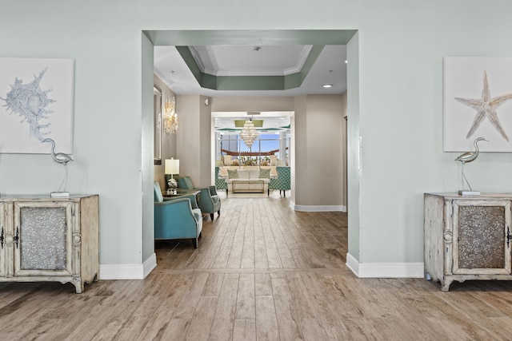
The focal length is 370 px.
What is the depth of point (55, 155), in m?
3.109
